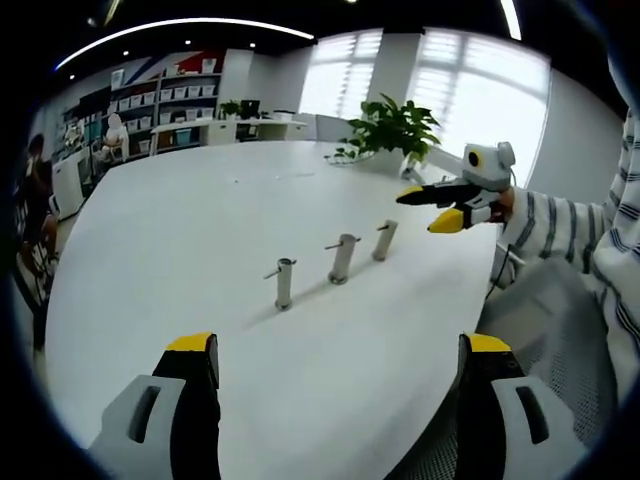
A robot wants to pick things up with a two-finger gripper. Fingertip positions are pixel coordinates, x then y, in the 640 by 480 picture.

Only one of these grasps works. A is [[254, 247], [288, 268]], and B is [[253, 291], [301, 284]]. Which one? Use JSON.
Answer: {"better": "B", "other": "misses"}

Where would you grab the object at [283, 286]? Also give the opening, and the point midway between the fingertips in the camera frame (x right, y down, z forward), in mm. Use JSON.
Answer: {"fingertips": [[263, 272], [305, 299]], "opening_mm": 55, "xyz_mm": [-52, 40, 207]}

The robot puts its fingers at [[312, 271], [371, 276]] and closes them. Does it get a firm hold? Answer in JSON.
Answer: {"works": false, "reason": "misses"}

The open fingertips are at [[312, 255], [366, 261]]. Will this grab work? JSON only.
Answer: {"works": true}

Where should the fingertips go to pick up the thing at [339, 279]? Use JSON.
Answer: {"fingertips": [[325, 252], [358, 266]]}

